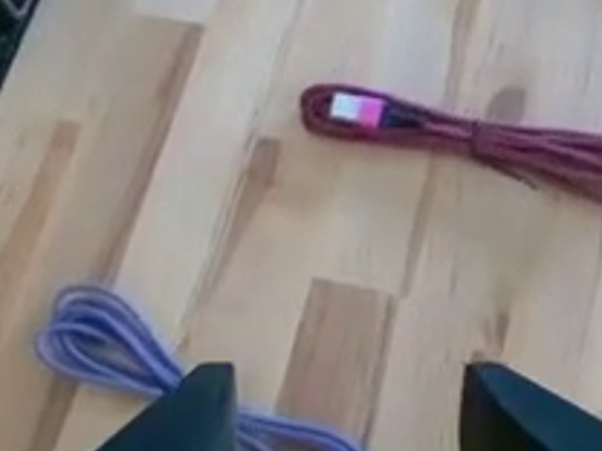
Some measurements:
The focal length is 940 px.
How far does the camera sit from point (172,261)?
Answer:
436mm.
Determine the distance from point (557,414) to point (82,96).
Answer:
417mm.
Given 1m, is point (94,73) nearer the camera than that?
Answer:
Yes.
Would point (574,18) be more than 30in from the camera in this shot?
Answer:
No.
